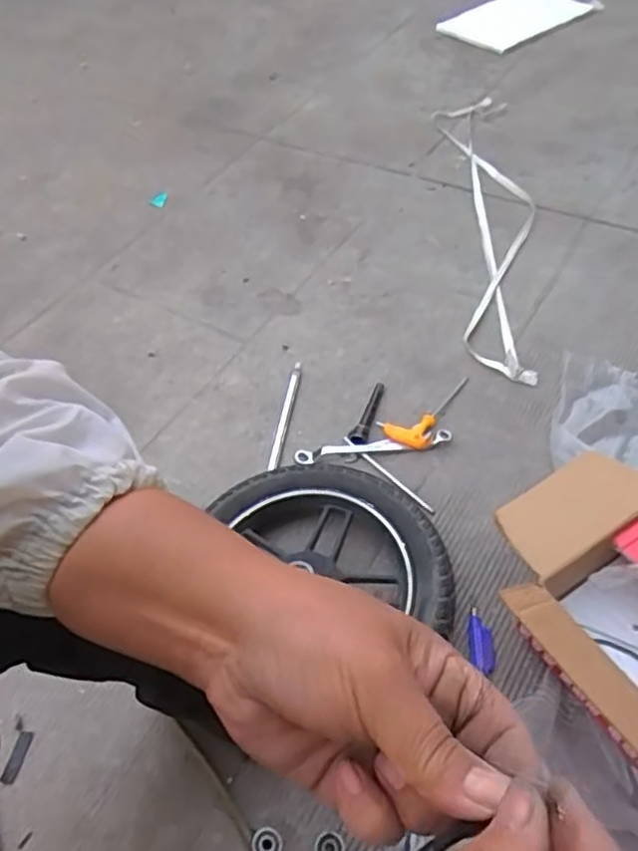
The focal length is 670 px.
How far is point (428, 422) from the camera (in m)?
1.052
